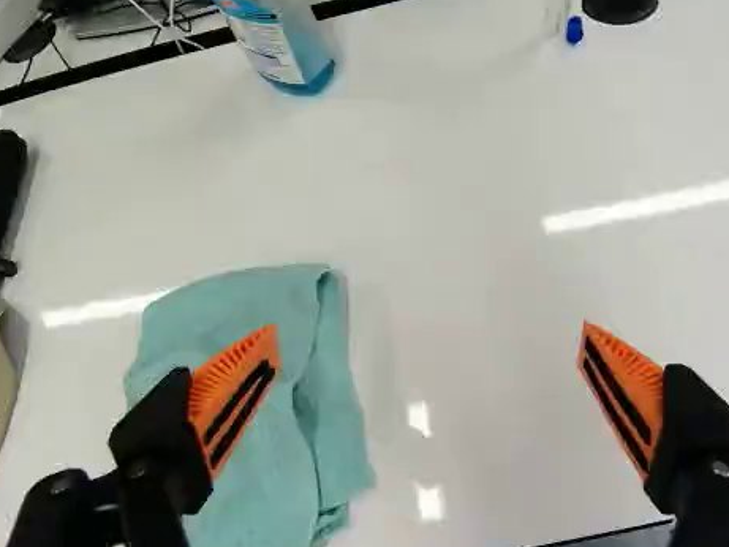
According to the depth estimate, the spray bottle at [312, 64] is 42 centimetres from the camera.
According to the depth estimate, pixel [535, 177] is 34 centimetres from the camera.
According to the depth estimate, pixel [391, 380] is 32 centimetres from the camera.
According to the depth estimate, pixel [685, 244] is 28 centimetres from the camera.
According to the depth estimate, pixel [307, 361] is 32 centimetres from the camera.
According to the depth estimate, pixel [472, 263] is 33 centimetres from the camera.
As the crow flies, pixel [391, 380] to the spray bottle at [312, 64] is 35 centimetres.
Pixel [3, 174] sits 49 centimetres from the camera.
